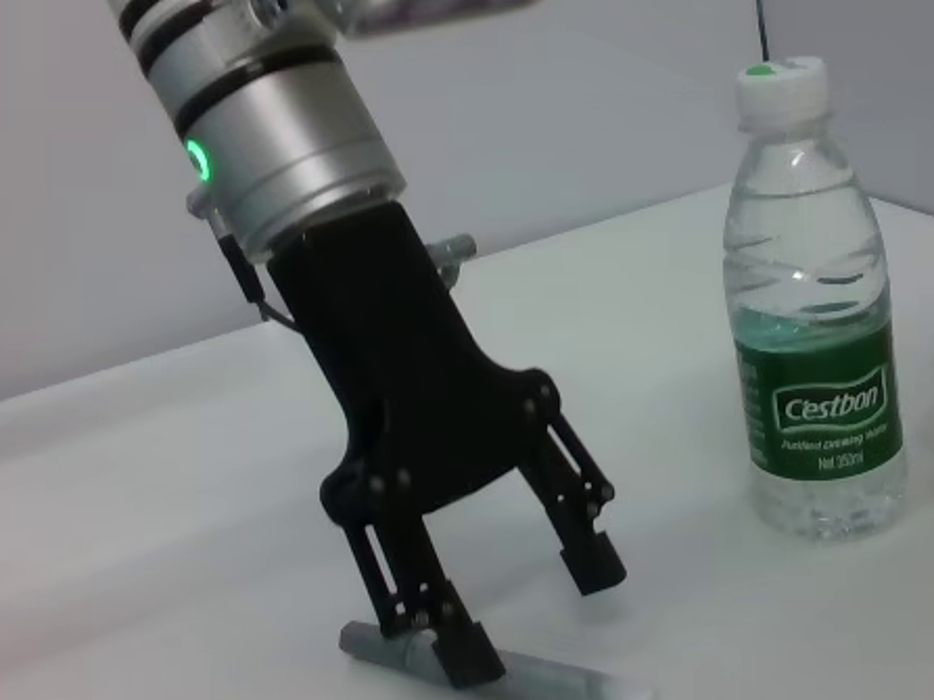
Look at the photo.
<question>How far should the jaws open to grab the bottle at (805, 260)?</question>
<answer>I'd say 5.7 centimeters.</answer>
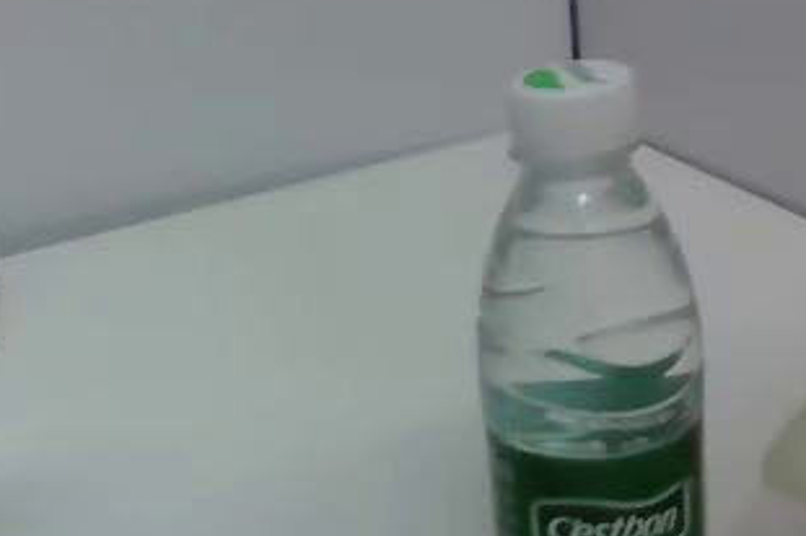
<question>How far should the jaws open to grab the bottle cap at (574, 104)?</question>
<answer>I'd say 3.1 centimeters.</answer>
